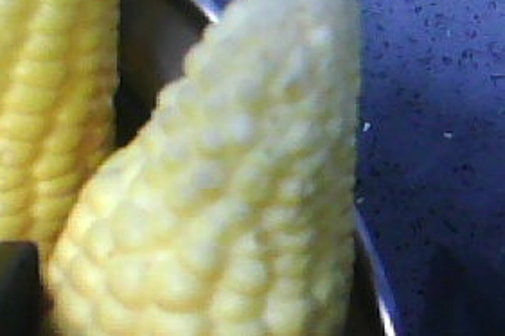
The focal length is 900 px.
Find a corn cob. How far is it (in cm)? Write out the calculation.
Position in the image: (200, 265)
Edge pixels: (66, 229), (348, 285)
Apparent size = √((348 - 66)² + (285 - 229)²) = 288 px
True size ≈ 3.6 cm
Depth = focal length · true size / apparent size = 900 · 3.6 / 288 = 11.2 cm
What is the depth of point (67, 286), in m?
0.112
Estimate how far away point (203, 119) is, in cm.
10.2
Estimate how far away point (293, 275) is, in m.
0.105
